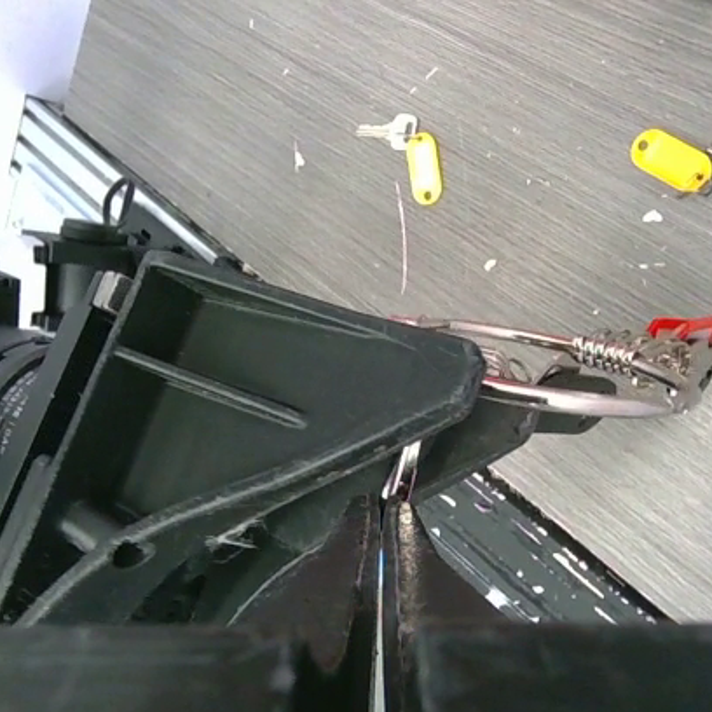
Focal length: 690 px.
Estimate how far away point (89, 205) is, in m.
0.694
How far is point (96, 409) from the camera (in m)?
0.148
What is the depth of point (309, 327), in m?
0.146
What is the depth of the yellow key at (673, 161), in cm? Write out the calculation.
True span ~ 5.0 cm
Endpoints: (634, 142), (710, 180)
Span in pixels = sqrt((710 - 634)**2 + (180 - 142)**2) = 85 px
Depth = focal length * true span / span in pixels = 690 * 5.0 / 85 = 40.6 cm
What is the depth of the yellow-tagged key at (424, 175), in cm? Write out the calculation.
True span ~ 4.9 cm
Endpoints: (419, 133), (429, 204)
Span in pixels = sqrt((429 - 419)**2 + (204 - 133)**2) = 72 px
Depth = focal length * true span / span in pixels = 690 * 4.9 / 72 = 47.0 cm
